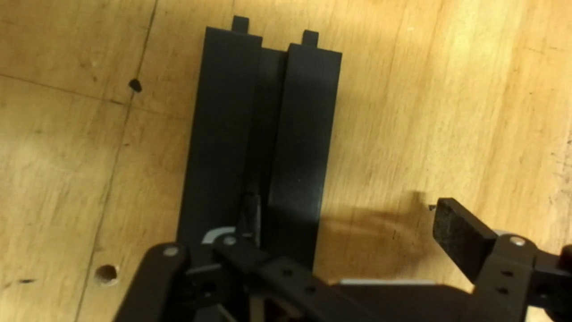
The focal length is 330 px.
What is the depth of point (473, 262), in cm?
12.9
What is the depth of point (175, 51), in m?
0.159
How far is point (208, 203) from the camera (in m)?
0.148
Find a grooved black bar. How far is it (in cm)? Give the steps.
Pixel: (313, 65)
Opposite edges: (274, 152), (327, 160)
Apparent span = sqrt((327 - 274)**2 + (160 - 152)**2) = 54 px
True span ~ 2.5 cm
Distance = focal length * true span / apparent span = 330 * 2.5 / 54 = 15.3 cm
